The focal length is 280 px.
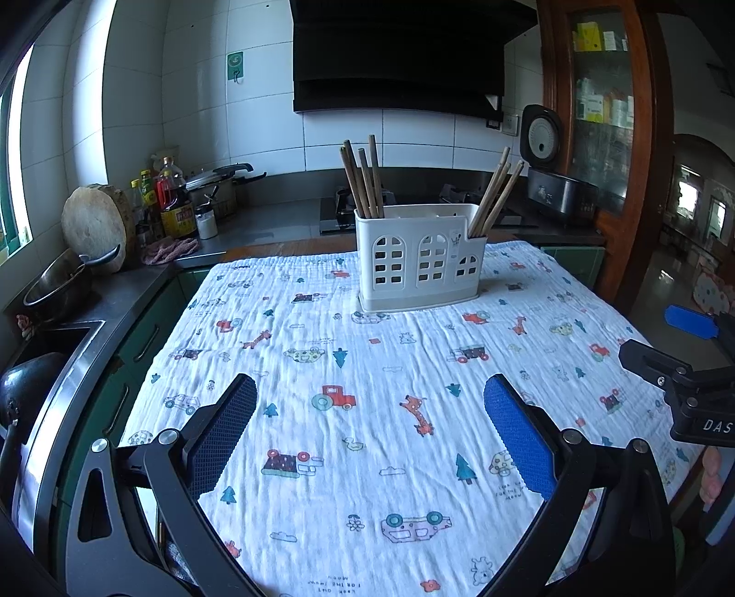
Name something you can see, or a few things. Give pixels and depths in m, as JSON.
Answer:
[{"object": "cartoon-print cloth", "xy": [391, 368], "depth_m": 0.321}, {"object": "table", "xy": [322, 528], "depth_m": 0.166}]

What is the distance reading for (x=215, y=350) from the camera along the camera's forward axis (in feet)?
1.112

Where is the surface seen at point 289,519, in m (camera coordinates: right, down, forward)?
(-0.067, 0.181, 0.170)

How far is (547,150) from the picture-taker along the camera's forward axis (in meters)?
1.000

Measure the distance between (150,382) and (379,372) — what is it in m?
0.305

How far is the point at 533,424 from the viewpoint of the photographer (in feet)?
0.236

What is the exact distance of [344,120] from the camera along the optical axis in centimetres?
99.7

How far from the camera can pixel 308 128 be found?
0.991 meters

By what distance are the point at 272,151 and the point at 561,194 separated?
46.39 inches

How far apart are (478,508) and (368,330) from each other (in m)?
0.265

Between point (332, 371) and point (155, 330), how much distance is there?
545 millimetres

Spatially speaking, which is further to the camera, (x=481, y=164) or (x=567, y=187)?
(x=481, y=164)

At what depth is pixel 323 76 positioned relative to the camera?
2.652 feet

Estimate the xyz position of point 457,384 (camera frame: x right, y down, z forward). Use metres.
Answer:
(0.096, 0.098, 0.295)

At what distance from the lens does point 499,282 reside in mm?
489

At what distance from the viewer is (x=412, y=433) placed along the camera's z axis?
0.247 m

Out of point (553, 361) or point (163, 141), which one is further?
point (163, 141)

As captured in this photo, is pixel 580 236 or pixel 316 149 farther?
pixel 316 149
